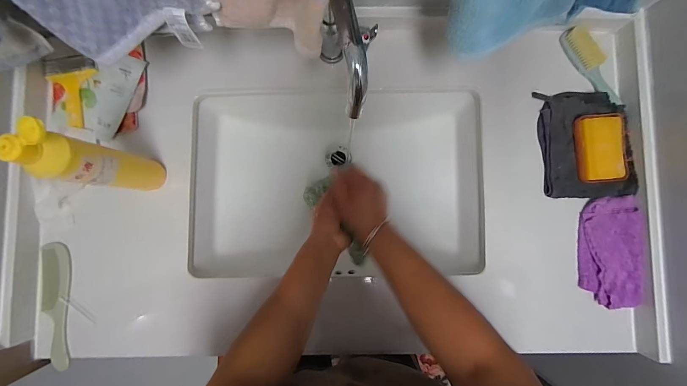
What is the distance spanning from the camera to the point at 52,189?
1.672ft

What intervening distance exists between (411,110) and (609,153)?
349mm

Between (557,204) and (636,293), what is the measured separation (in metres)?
0.211

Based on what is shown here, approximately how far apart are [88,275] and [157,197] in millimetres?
179

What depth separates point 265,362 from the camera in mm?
337

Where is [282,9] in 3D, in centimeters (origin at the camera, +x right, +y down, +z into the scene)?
(-6.9, -20.6, 33.5)

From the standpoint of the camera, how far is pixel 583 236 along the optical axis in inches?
20.46

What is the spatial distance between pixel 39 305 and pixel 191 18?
561 mm

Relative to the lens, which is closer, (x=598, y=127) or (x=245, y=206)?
(x=598, y=127)

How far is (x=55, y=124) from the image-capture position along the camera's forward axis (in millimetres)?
529

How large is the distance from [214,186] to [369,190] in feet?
1.134

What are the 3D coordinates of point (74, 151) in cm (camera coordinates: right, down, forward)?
(-31.1, -4.8, 34.6)

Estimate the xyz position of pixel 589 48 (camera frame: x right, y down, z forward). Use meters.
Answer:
(0.438, -0.258, 0.534)

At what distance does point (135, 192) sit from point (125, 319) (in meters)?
0.224

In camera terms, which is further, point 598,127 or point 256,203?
point 256,203

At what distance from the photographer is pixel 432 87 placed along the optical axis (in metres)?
0.580

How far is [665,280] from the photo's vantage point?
480mm

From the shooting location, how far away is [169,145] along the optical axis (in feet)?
1.773

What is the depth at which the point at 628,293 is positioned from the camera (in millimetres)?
502

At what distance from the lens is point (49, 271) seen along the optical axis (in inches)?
20.98
